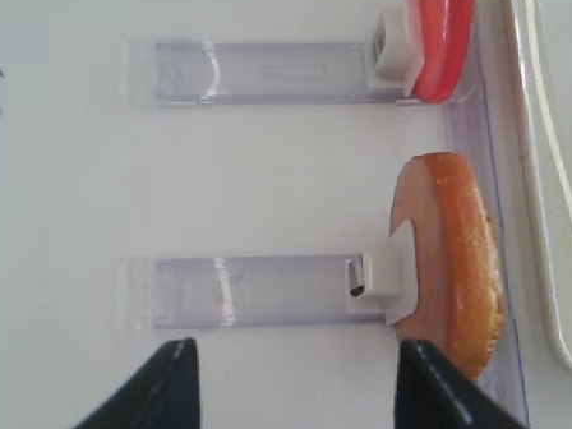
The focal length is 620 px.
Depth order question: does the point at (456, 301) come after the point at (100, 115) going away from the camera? no
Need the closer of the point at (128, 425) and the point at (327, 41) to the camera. the point at (128, 425)
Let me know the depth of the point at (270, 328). around 29.2 centimetres
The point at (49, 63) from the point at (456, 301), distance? around 23.4 centimetres
